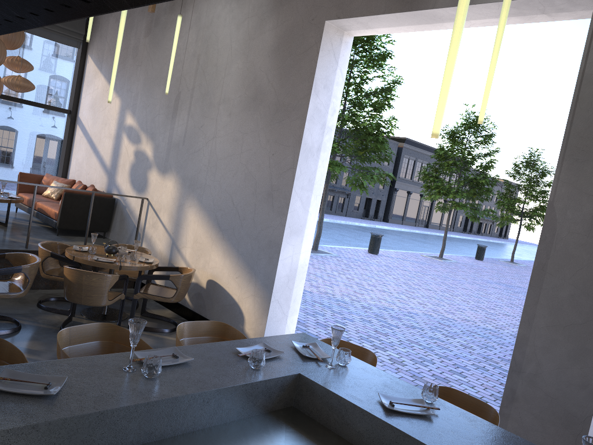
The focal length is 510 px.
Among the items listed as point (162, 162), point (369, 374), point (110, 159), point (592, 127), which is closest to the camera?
point (369, 374)

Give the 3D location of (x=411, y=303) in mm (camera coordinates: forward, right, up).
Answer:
(11181, 2503, -1771)

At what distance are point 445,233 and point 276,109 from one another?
58.8ft

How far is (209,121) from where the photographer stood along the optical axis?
269 inches

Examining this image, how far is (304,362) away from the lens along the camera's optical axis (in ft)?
9.35

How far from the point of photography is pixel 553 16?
4.25 m

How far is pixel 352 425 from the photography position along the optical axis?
2.41m

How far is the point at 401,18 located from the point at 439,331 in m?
5.95

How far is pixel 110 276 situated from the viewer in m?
5.39

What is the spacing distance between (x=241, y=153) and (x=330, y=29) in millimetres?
1784

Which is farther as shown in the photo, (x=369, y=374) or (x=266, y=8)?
(x=266, y=8)

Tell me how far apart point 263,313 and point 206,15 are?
417 cm

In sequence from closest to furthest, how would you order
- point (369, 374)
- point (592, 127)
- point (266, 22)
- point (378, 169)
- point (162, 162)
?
point (369, 374) → point (592, 127) → point (266, 22) → point (162, 162) → point (378, 169)

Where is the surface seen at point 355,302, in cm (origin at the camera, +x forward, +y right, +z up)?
(1024, 118, -159)

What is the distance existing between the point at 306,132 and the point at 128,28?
478 centimetres

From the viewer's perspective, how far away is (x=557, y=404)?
3.64 m

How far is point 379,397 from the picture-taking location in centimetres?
255

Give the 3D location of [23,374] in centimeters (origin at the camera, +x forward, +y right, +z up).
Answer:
(204, -109, -60)

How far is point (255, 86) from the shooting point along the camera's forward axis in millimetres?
6226

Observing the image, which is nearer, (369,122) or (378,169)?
(369,122)

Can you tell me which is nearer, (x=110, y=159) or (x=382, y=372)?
(x=382, y=372)

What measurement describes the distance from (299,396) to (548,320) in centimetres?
211

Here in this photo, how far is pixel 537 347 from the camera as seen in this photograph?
148 inches
